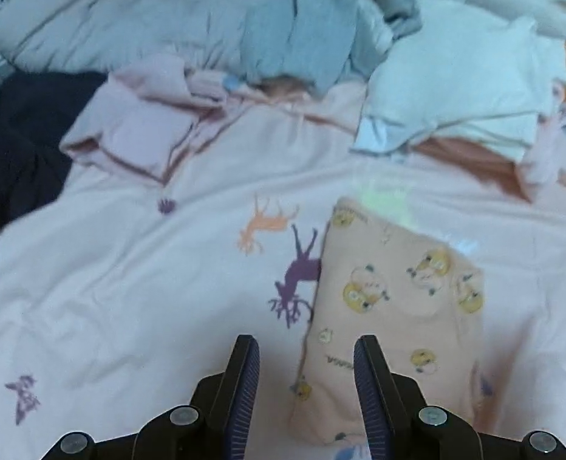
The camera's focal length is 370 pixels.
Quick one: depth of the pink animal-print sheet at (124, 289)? The estimated depth of the pink animal-print sheet at (124, 289) from the camera is 401 millimeters.
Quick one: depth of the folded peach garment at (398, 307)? The estimated depth of the folded peach garment at (398, 307) from the camera is 370 millimeters.
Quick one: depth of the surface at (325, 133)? The estimated depth of the surface at (325, 133) from the camera is 526 millimeters.
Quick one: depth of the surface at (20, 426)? The estimated depth of the surface at (20, 426) from the camera is 307 millimeters.
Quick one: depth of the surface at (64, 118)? The estimated depth of the surface at (64, 118) from the camera is 486 millimeters.
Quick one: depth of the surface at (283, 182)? The estimated depth of the surface at (283, 182) from the camera is 482 millimeters.
